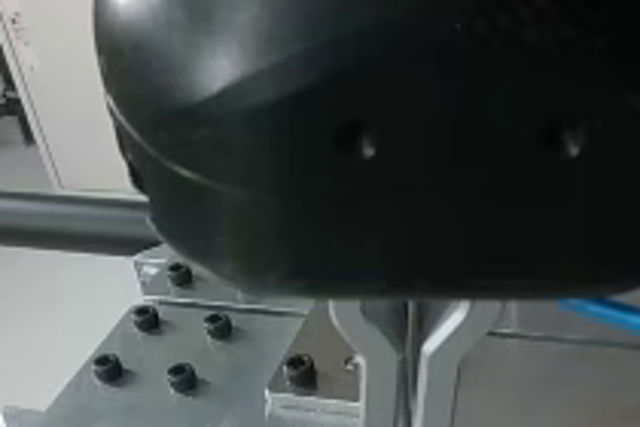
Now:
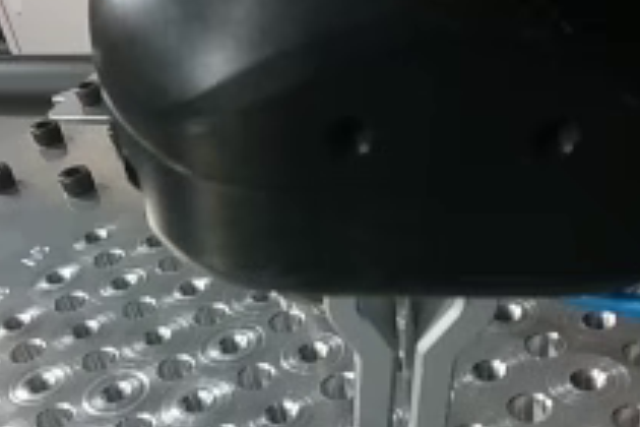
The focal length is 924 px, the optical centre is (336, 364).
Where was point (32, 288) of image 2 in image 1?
out of view
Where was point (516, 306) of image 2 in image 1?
out of view
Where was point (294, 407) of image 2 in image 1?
out of view
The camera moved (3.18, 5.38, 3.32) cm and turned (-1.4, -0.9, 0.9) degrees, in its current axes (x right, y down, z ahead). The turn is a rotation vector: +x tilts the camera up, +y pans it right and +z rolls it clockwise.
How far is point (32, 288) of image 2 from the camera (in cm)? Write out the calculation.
Match in image 1: out of view, so can't triangulate
Depth ≈ 24.7 cm
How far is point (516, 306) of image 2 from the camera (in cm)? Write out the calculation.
Match in image 1: out of view, so can't triangulate
Depth ≈ 21.1 cm
